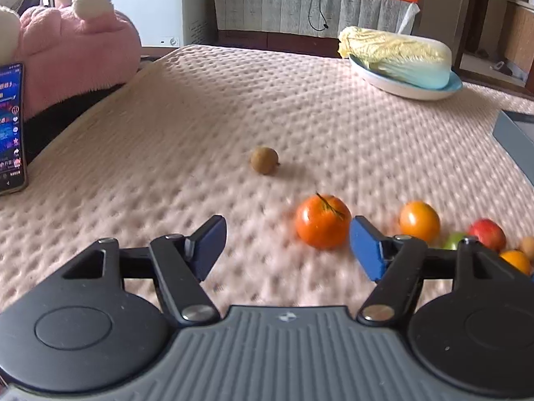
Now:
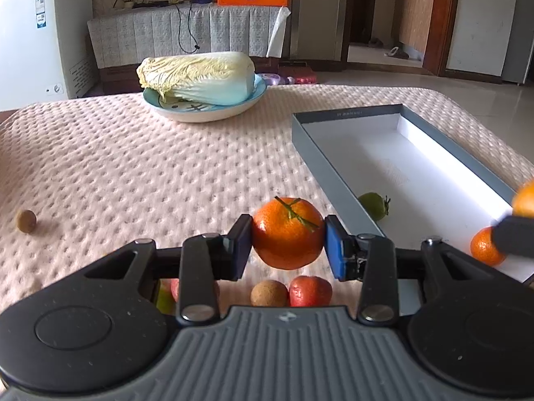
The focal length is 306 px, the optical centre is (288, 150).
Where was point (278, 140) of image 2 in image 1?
[480, 129]
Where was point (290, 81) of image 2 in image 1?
hidden
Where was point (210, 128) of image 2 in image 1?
[421, 106]
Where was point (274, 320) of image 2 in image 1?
on the gripper
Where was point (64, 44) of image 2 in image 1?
[187, 0]
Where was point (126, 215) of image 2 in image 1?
[385, 170]
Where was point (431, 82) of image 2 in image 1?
hidden
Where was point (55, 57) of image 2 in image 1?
[176, 11]
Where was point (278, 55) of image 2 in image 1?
hidden
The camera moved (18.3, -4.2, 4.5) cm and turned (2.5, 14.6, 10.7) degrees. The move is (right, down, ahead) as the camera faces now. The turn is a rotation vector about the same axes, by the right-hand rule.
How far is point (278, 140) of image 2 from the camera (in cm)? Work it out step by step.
Same point in image 1: (480, 129)
Lens distortion: too large to triangulate
Depth: about 40.9 cm
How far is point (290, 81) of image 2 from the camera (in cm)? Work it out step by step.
Same point in image 1: hidden, so can't triangulate
Depth: about 185.1 cm
